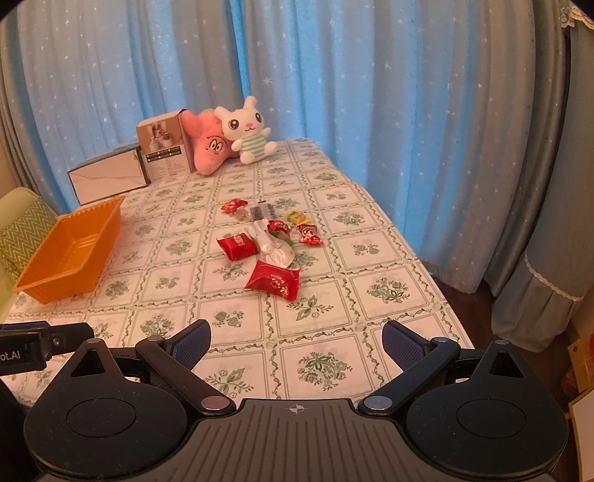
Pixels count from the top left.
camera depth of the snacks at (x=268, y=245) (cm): 41.2
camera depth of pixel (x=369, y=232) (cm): 44.5
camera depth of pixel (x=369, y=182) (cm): 104.6
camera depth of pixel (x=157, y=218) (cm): 56.1
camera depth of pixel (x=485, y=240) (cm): 103.2
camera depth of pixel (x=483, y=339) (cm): 103.7
